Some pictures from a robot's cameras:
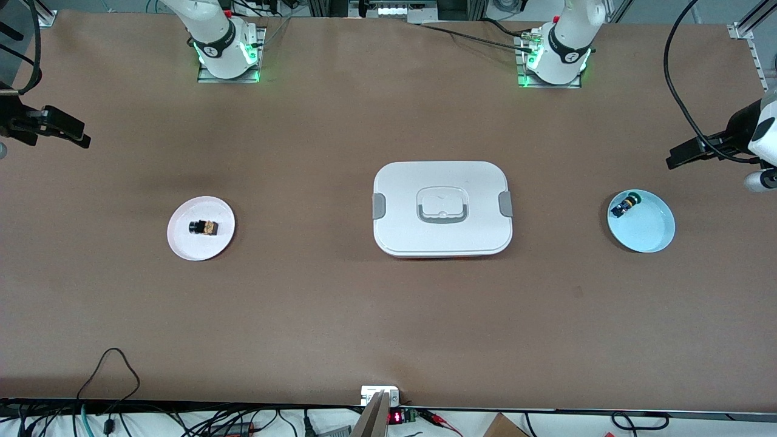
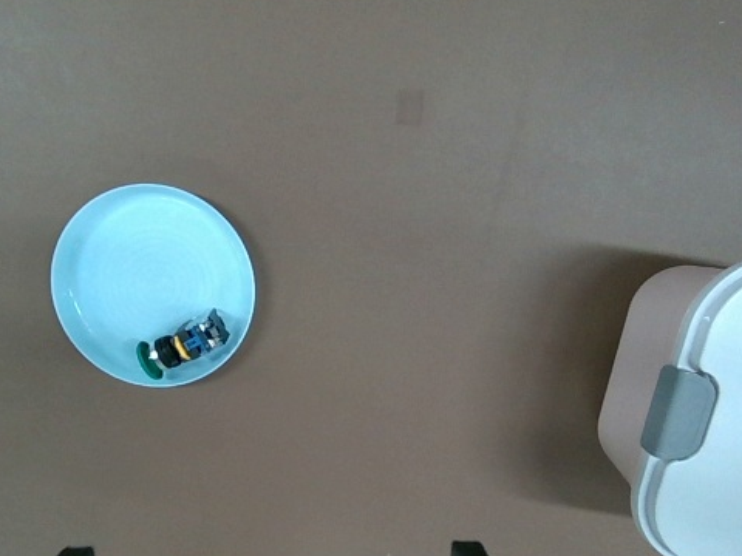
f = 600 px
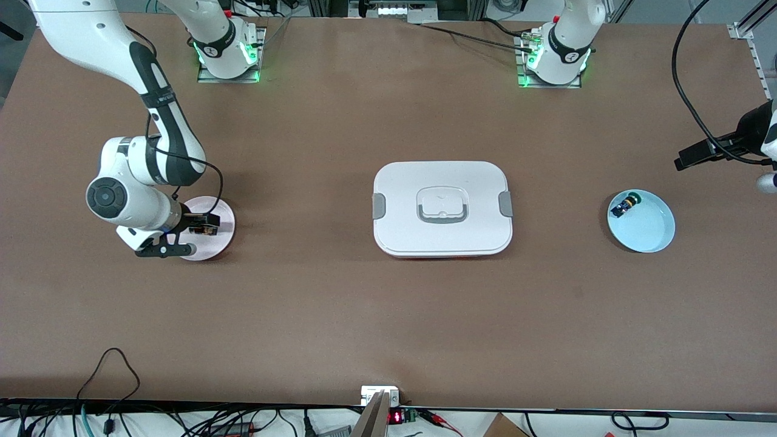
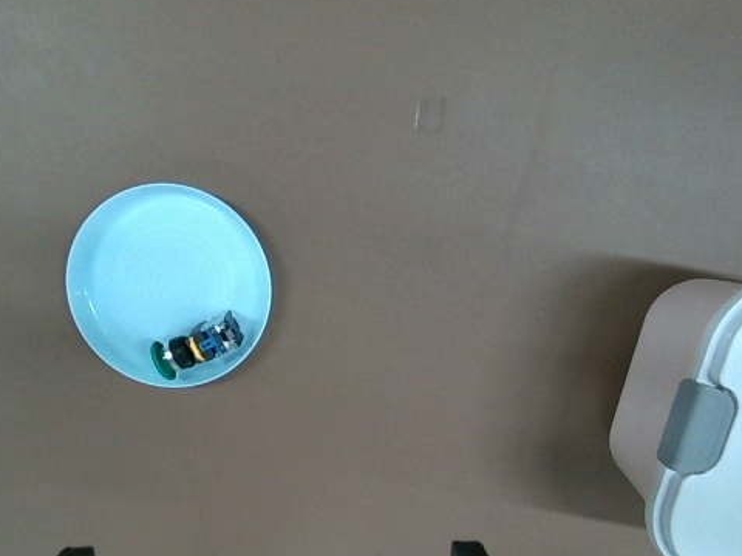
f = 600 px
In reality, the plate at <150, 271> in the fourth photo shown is seven inches wide.
